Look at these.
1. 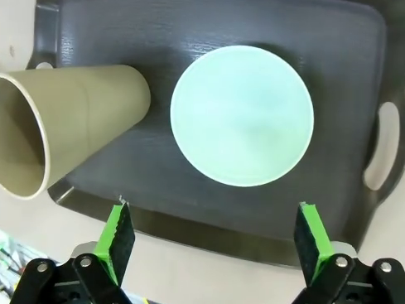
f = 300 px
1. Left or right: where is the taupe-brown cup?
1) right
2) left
2
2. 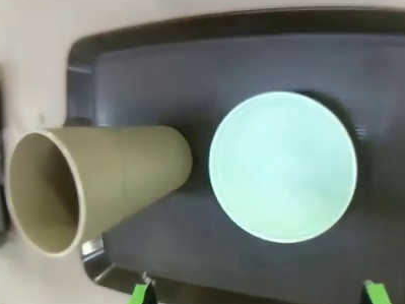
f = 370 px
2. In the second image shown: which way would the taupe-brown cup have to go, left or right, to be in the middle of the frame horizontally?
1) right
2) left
1
